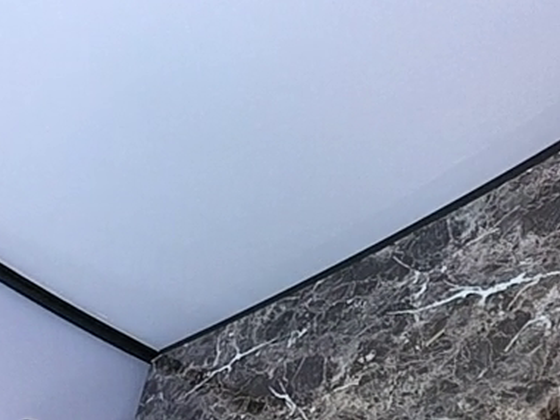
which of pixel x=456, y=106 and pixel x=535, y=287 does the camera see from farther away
Pixel x=456, y=106.
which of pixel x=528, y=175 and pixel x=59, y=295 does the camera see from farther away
Pixel x=59, y=295.
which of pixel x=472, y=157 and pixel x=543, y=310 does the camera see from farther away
Pixel x=472, y=157.
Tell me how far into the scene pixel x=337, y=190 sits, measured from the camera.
70.5 centimetres.
